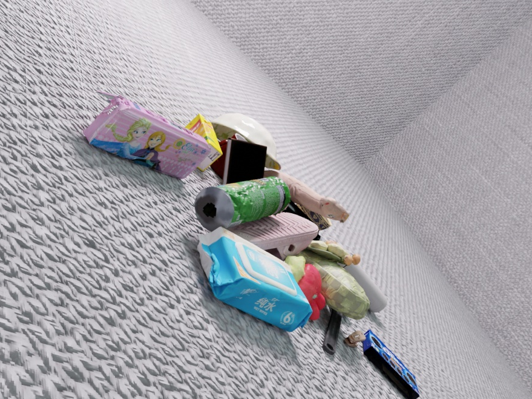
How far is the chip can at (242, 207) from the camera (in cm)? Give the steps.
Opposite edges: (195, 211), (289, 194)
Physical span parallel to the image plane ≈ 16.2 cm
Apparent span = √((289 − 195)² + (211 − 194)²) = 96 px
Focal length ≈ 560 px
Depth = focal length × physical span ÷ apparent span = 560 × 16.2 ÷ 96 = 94.5 cm
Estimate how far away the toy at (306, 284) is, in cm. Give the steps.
Opposite edges: (289, 255), (316, 319)
Physical span parallel to the image plane ≈ 12.6 cm
Apparent span = √((316 − 289)² + (319 − 255)²) = 69 px
Depth = focal length × physical span ÷ apparent span = 560 × 12.6 ÷ 69 = 102.3 cm
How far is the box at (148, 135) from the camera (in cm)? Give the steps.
Opposite edges: (95, 117), (199, 165)
Physical span parallel to the image plane ≈ 18.6 cm
Apparent span = √((199 − 95)² + (165 − 117)²) = 115 px
Depth = focal length × physical span ÷ apparent span = 560 × 18.6 ÷ 115 = 90.6 cm
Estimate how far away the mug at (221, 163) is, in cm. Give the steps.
Opposite edges: (238, 133), (213, 171)
Physical span parallel to the image plane ≈ 9.7 cm
Apparent span = √((238 − 213)² + (171 − 133)²) = 45 px
Depth = focal length × physical span ÷ apparent span = 560 × 9.7 ÷ 45 = 120.7 cm
